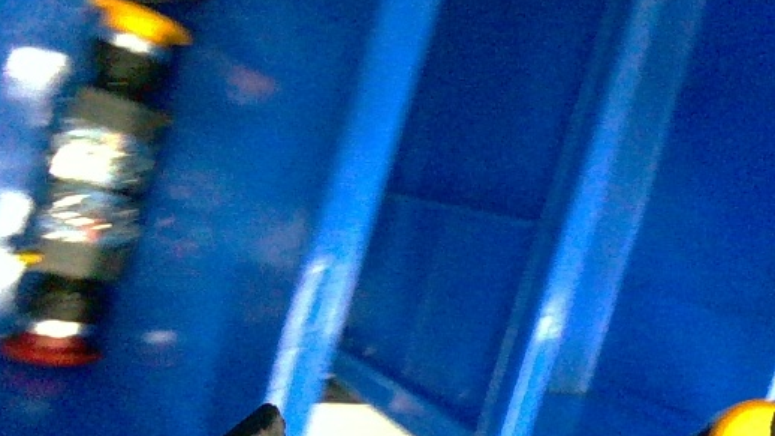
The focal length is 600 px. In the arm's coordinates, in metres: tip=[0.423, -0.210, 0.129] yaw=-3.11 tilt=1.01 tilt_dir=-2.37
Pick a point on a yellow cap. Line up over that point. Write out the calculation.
Yellow cap: pixel (124, 17)
Going straight down, the gripper lands at: (47, 361)
Offset right in the image ≈ 0.005 m
Offset up in the image ≈ 0.143 m
Image right, in the arm's axes = (cos(yaw), sin(yaw)) = (cos(-3.11), sin(-3.11)) = (-1.000, -0.032)
Image up, in the arm's axes = (-sin(yaw), cos(yaw)) = (0.032, -1.000)
Move = offset right · image right + offset up · image up = 0.005 · (-1.000, -0.032) + 0.143 · (0.032, -1.000) = (0.000, -0.143) m
New position = tip + move = (0.423, -0.210) + (0.000, -0.143) = (0.423, -0.353) m
Length of the move = √(0.000² + (-0.143)²) = 0.143 m
Lined up to begin with (within 0.02 m)? 0.143 ≥ 0.02, so no
